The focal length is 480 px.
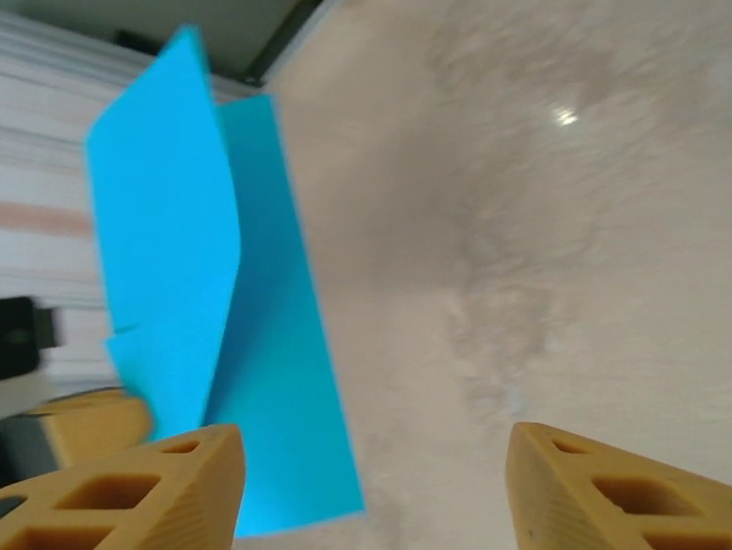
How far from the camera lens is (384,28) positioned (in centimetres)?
43.8

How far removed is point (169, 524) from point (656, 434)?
0.690ft

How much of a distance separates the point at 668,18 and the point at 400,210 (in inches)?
8.49

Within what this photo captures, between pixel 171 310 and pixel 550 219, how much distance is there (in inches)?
7.76

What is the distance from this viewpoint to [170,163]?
0.20m

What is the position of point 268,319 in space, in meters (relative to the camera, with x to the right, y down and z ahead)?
(-0.038, 0.017, 0.191)

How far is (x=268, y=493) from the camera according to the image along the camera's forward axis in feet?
0.59

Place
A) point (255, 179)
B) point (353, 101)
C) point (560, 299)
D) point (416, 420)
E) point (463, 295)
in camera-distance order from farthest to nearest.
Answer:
1. point (353, 101)
2. point (416, 420)
3. point (463, 295)
4. point (560, 299)
5. point (255, 179)

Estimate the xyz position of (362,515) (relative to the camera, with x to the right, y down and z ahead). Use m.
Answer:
(-0.002, 0.198, 0.397)

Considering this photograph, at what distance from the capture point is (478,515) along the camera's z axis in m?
0.29

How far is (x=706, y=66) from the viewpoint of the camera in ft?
0.66

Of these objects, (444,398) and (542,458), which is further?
(444,398)

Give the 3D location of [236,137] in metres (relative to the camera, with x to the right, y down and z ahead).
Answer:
(-0.055, -0.058, 0.204)

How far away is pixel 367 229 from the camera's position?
0.43 metres

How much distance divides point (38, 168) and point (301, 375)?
0.66 m

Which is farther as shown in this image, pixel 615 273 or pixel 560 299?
pixel 560 299

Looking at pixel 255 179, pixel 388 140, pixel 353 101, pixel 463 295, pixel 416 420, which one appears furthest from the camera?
pixel 353 101

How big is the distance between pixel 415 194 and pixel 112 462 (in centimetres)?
32.3

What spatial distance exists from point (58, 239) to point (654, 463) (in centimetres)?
75.8

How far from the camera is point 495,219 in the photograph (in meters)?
0.30

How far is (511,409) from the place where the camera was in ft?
0.90

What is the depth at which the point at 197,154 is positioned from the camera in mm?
184

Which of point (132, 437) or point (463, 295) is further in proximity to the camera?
point (463, 295)
